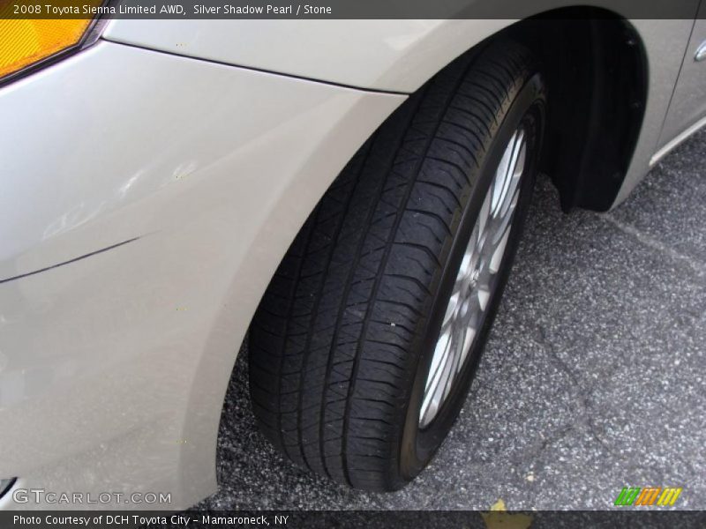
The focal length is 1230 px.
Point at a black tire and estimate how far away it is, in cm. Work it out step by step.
Location: (390, 277)
Endpoints: (305, 464), (492, 44)
Size in the image = sqrt((492 - 305)**2 + (464 - 44)**2) = 460 px
True size ~ 63.0 cm
Distance from the camera = focal length * true size / size in the image = 1230 * 63.0 / 460 = 168.5 cm
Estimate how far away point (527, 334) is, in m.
2.266
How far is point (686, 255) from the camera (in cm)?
245.7
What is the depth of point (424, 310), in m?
1.677
